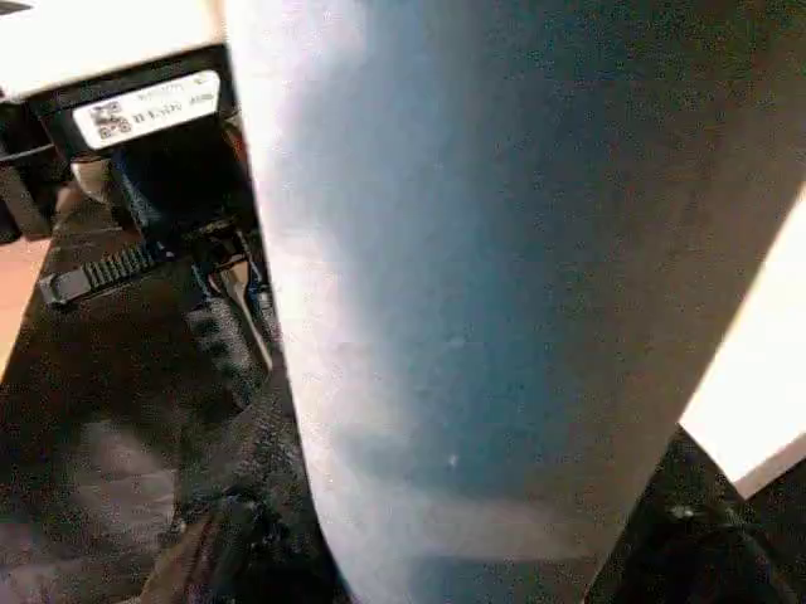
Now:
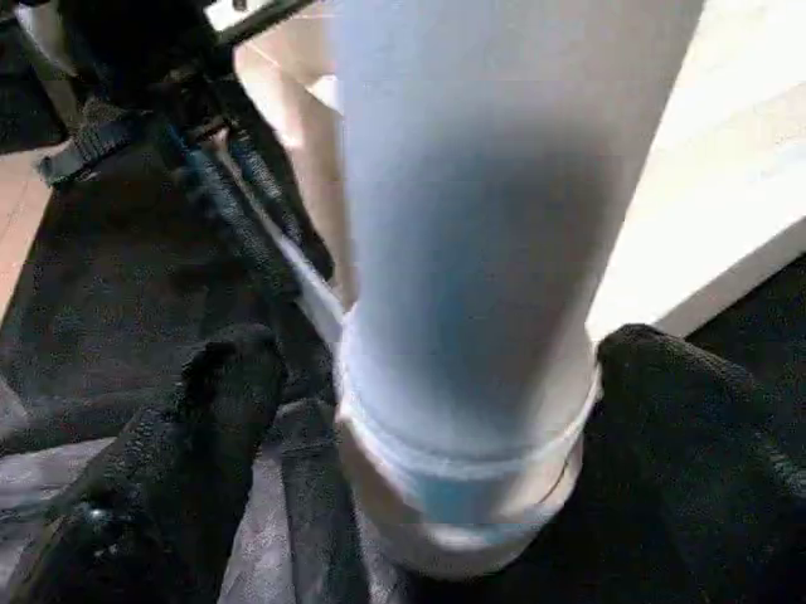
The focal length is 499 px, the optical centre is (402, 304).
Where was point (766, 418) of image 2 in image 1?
on the gripper
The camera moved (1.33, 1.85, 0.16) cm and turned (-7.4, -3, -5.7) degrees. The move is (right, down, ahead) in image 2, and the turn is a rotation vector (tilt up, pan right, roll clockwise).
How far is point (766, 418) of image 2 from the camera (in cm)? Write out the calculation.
Same point in image 1: it moves with the camera, so can't triangulate
Depth ≈ 6.6 cm
